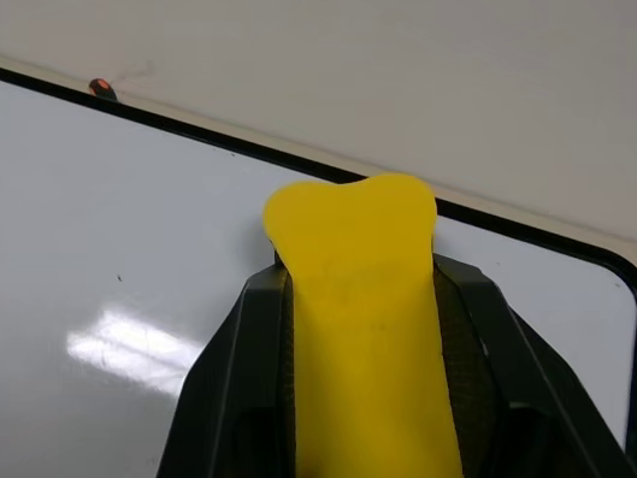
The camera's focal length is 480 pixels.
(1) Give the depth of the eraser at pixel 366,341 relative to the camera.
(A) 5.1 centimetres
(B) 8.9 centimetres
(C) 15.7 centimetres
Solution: B
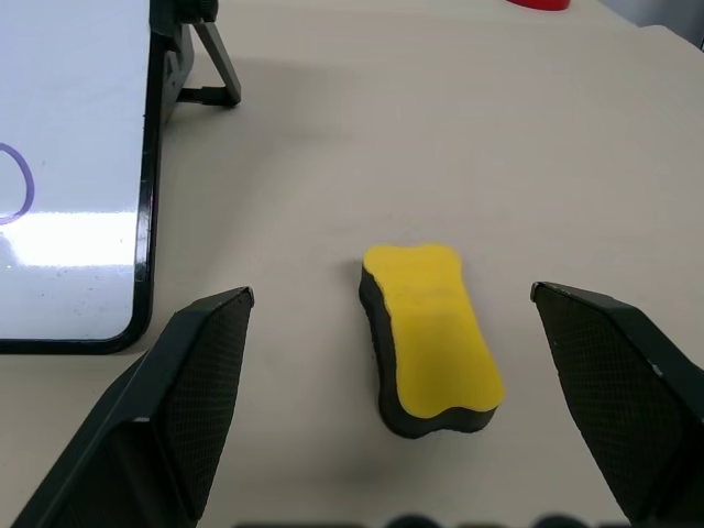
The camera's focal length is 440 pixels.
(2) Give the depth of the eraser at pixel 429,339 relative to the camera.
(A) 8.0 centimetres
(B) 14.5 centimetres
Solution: B
